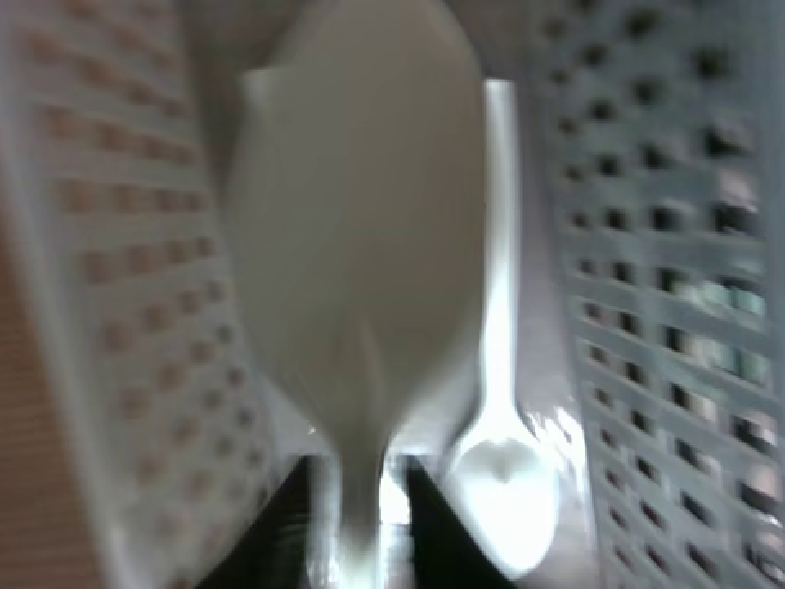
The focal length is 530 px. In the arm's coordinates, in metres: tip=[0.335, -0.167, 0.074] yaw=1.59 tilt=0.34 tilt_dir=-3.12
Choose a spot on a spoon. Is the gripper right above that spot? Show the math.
Spoon: pixel (502, 476)
Where the gripper would land: (349, 376)
Gap right in the image: about 0.052 m
Gap up in the image: about -0.037 m
Image right, in the arm's axes = (cos(yaw), sin(yaw)) = (cos(1.59), sin(1.59)) = (-0.019, 1.000)
Image up, in the arm's axes = (-sin(yaw), cos(yaw)) = (-1.000, -0.019)
Move = gap right * image right + gap up * image up = 0.052 * (-0.019, 1.000) + (-0.037) * (-1.000, -0.019) = (0.036, 0.053) m
New position = tip + move = (0.335, -0.167) + (0.036, 0.053) = (0.371, -0.114) m
Distance to move = sqrt(0.036^2 + 0.053^2) = 0.064 m
Lined up (within 0.02 m)? 0.064 >= 0.02, so no
